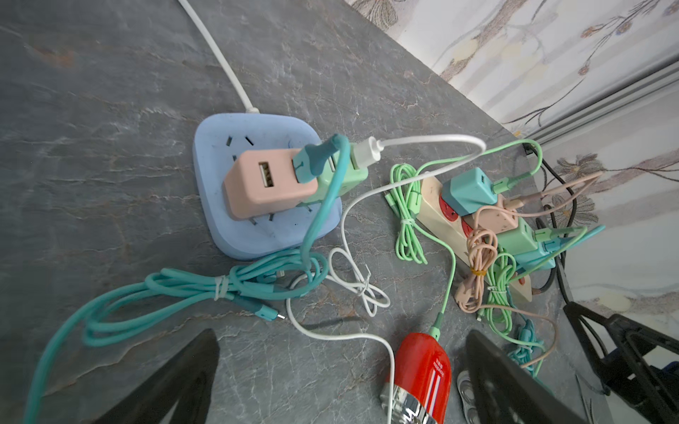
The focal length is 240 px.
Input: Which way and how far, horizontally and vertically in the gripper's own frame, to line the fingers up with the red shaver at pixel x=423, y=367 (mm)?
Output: right: 63 millimetres; down: 106 millimetres
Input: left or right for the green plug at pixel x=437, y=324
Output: right
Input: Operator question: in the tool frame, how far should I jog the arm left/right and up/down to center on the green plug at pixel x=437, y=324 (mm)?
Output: right: 90 millimetres; down: 111 millimetres
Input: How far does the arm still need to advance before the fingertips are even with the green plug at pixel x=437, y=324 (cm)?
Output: about 9.8 centimetres
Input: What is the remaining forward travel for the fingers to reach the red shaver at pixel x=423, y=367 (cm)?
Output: about 5.6 centimetres
